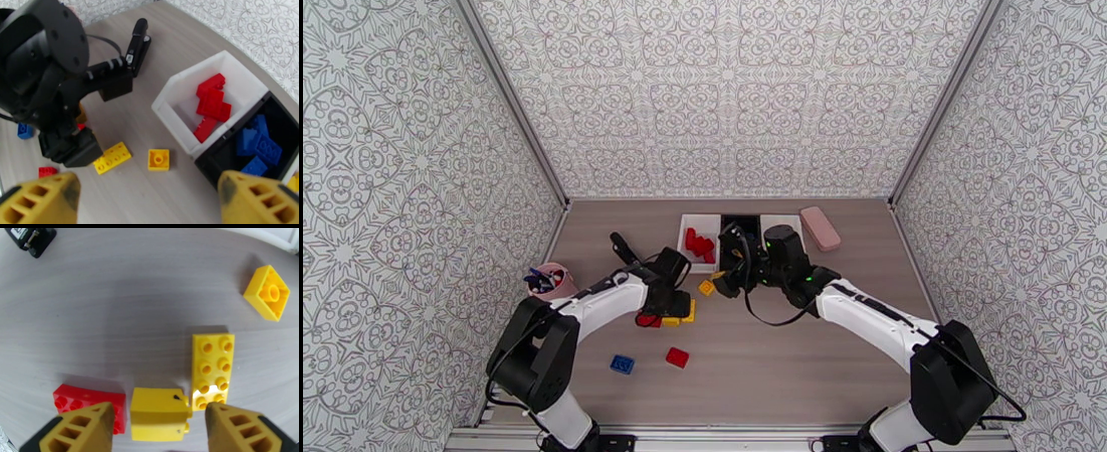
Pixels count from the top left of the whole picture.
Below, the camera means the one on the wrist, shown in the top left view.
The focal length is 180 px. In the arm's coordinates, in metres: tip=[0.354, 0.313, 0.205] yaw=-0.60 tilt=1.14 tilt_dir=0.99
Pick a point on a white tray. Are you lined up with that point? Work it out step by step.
White tray: at (169, 108)
Spot straight below the gripper: (156, 203)
Offset right in the picture ≈ 0.024 m
Offset up in the picture ≈ 0.150 m
Picture right, in the arm's axes = (cos(yaw), sin(yaw)) = (cos(-0.60), sin(-0.60)) = (0.825, -0.565)
Picture up, in the arm's axes = (-sin(yaw), cos(yaw)) = (0.565, 0.825)
Move = offset right × picture right + offset up × picture up = 0.024 × (0.825, -0.565) + 0.150 × (0.565, 0.825) = (0.105, 0.110) m
Goal = tip + move = (0.354, 0.313) + (0.105, 0.110) = (0.459, 0.423) m
Length of the move = √(0.105² + 0.110²) = 0.152 m
Lined up (within 0.02 m)? 0.152 ≥ 0.02, so no
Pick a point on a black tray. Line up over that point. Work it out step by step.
Black tray: at (221, 154)
Spot straight below the gripper: (156, 203)
Offset right in the picture ≈ 0.114 m
Offset up in the picture ≈ 0.077 m
Picture right, in the arm's axes = (cos(yaw), sin(yaw)) = (cos(-0.60), sin(-0.60)) = (0.825, -0.565)
Picture up, in the arm's axes = (-sin(yaw), cos(yaw)) = (0.565, 0.825)
Move = offset right × picture right + offset up × picture up = 0.114 × (0.825, -0.565) + 0.077 × (0.565, 0.825) = (0.138, -0.001) m
Goal = tip + move = (0.354, 0.313) + (0.138, -0.001) = (0.492, 0.312) m
Length of the move = √(0.138² + (-0.001)²) = 0.138 m
Lined up before moving (within 0.02 m)? 0.138 ≥ 0.02, so no
